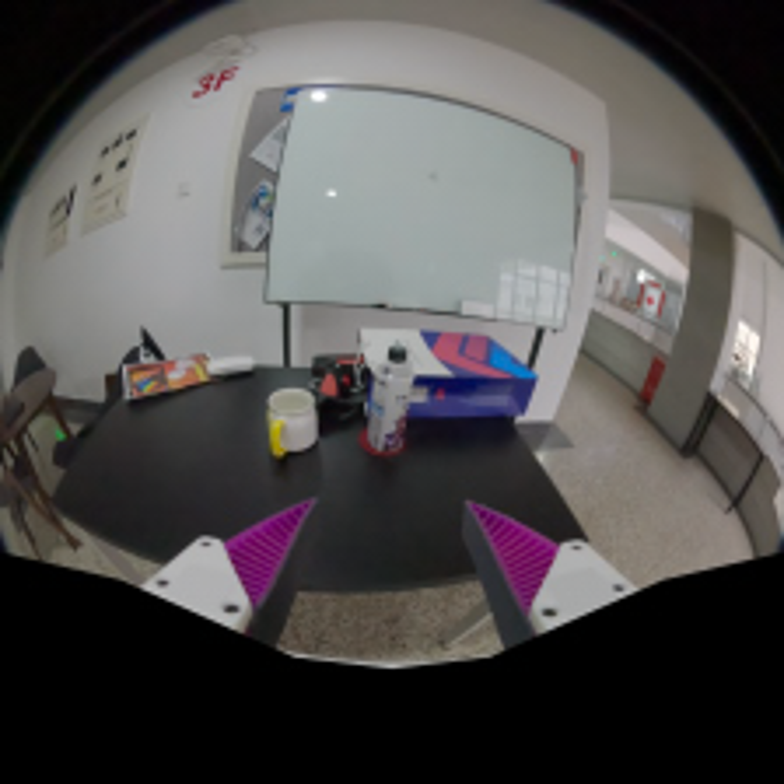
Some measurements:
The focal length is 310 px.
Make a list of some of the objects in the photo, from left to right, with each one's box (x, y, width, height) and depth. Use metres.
whiteboard: [266, 88, 315, 241], 0.903 m
white mug: [266, 388, 52, 70], 0.484 m
black red device: [312, 354, 56, 62], 0.691 m
blue cardboard box: [360, 329, 179, 87], 0.665 m
white cylindrical object: [368, 346, 45, 106], 0.478 m

